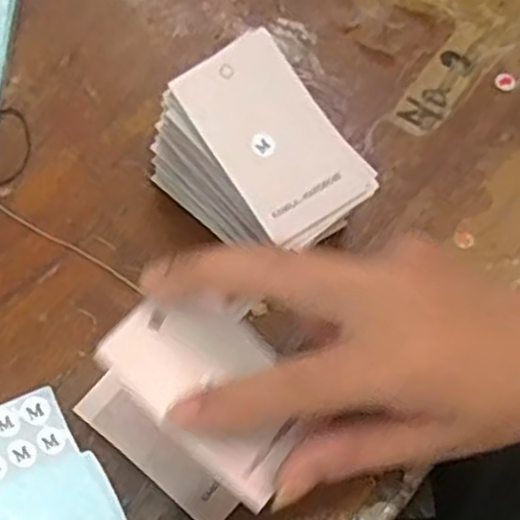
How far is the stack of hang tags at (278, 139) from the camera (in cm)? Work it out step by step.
Edges: (185, 71), (317, 243)
Actual size ~ 9.4 cm
Size in pixels = sqrt((317 - 185)**2 + (243 - 71)**2) = 217 px
Focal length ~ 750 px
Depth = focal length * actual size / size in pixels = 750 * 9.4 / 217 = 32.5 cm
